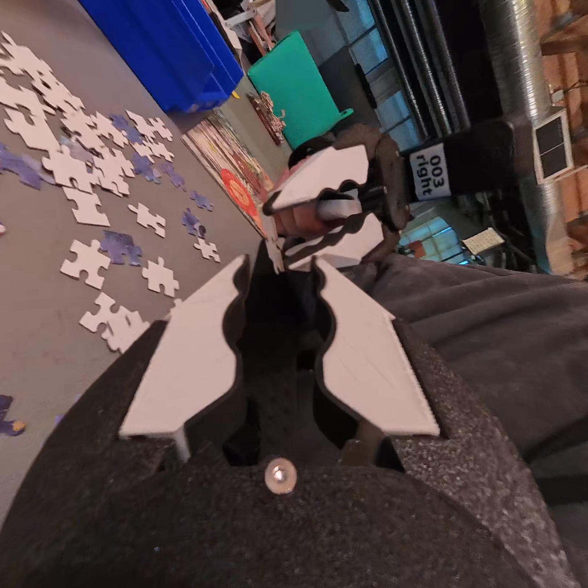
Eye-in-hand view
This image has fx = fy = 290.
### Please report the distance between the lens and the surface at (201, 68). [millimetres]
That's 372 millimetres.

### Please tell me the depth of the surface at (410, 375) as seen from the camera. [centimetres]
Roughly 7.6 centimetres.

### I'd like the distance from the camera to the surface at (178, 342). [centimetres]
I'd say 8.4 centimetres.

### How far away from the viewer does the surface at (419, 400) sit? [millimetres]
Somewhere near 71 millimetres.

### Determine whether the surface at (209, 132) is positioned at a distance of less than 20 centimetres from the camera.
no

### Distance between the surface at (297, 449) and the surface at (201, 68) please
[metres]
About 0.477 metres, straight-line.

